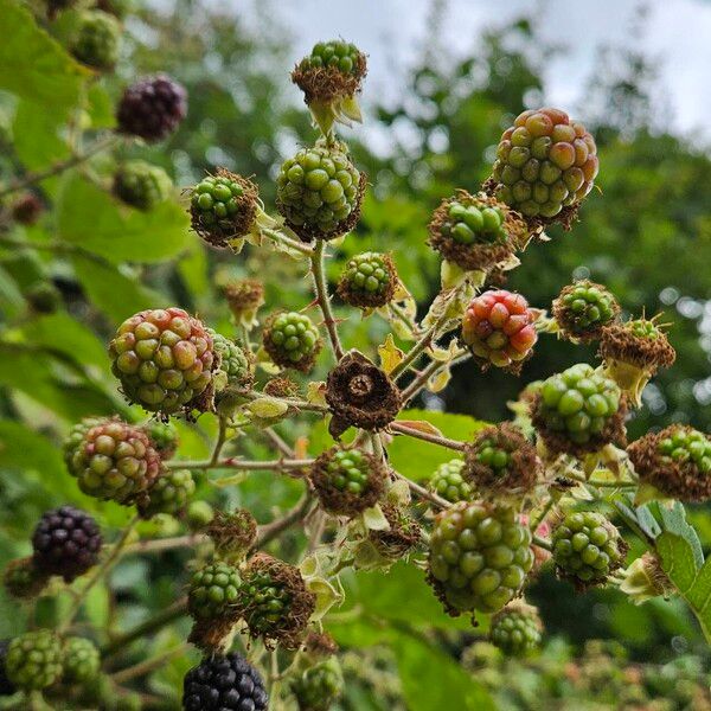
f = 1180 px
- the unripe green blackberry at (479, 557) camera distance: 19.5 centimeters.
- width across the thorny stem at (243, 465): 0.2 centimeters.
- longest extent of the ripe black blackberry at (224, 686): 1.5 centimeters.
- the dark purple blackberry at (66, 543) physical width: 1.5 centimeters.
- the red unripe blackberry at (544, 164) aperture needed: 2.0 centimeters.
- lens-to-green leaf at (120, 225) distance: 37.6 centimeters.
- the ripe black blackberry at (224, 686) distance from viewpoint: 22.3 centimeters.
